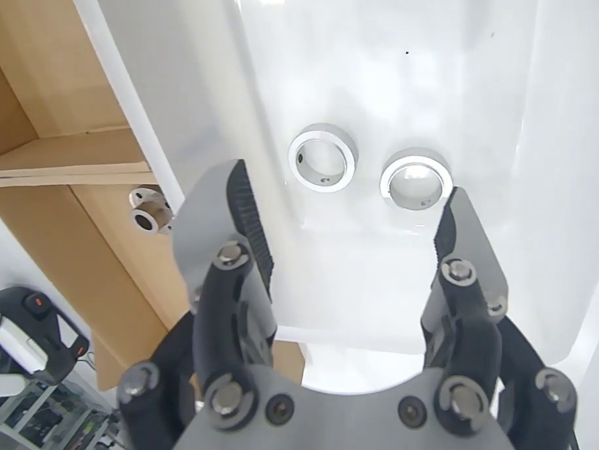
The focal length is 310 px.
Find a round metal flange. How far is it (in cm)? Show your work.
Position in the image: (322, 155)
Edges: (299, 134), (348, 183)
Apparent size = √((348 - 299)² + (183 - 134)²) = 69 px
Physical size ≈ 4.8 cm
Distance = focal length × physical size / apparent size = 310 × 4.8 / 69 = 21.6 cm
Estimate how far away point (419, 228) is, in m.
0.249
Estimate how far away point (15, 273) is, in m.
1.967
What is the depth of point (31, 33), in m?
0.231
